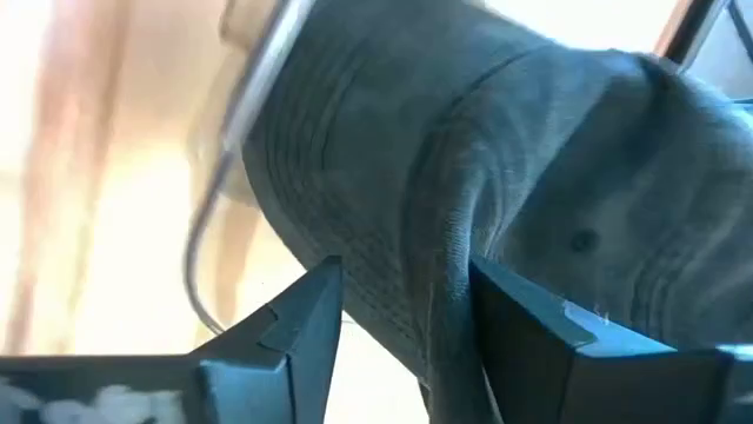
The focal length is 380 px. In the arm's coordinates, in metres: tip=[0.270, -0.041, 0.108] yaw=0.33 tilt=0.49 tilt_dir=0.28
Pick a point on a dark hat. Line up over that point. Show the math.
Dark hat: pixel (453, 283)
Spot straight below the gripper: (413, 278)
Gap right in the image: about -0.002 m
Gap up in the image: about 0.009 m
Image right, in the arm's axes = (cos(yaw), sin(yaw)) = (cos(0.33), sin(0.33)) = (0.946, 0.324)
Image up, in the arm's axes = (-sin(yaw), cos(yaw)) = (-0.324, 0.946)
Move = gap right * image right + gap up * image up = -0.002 * (0.946, 0.324) + 0.009 * (-0.324, 0.946) = (-0.005, 0.008) m
New position = tip + move = (0.270, -0.041) + (-0.005, 0.008) = (0.265, -0.033) m
Length of the move = sqrt((-0.005)^2 + 0.008^2) = 0.009 m
Lined up before moving (within 0.02 m)? 0.009 < 0.02, so yes
